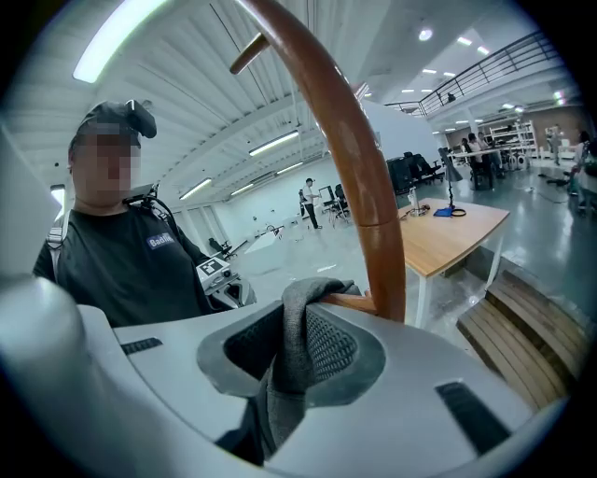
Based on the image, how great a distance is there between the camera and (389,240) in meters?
0.090

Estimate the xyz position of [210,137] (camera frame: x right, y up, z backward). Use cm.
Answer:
(-153.8, 174.0, -194.7)

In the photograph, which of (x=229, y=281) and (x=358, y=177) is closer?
(x=358, y=177)

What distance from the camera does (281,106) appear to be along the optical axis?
1.772 metres

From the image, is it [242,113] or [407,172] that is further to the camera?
[407,172]

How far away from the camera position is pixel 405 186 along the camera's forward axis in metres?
3.147

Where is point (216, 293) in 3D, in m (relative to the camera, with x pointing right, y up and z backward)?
(-0.193, -0.137, -0.296)

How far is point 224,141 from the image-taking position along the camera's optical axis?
199.7 centimetres

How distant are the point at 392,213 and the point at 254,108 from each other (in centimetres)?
271.9

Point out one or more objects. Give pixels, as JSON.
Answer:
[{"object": "short peg", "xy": [352, 301]}]

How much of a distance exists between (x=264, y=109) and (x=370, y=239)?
272.7cm

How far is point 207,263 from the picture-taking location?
35.6cm

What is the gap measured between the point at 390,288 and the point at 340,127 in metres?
0.122

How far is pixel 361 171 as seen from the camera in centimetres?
7.9

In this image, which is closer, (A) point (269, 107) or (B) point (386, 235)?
(B) point (386, 235)

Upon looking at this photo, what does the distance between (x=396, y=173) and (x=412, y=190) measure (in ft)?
9.415

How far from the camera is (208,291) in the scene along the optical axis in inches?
11.93

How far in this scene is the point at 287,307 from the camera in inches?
3.78
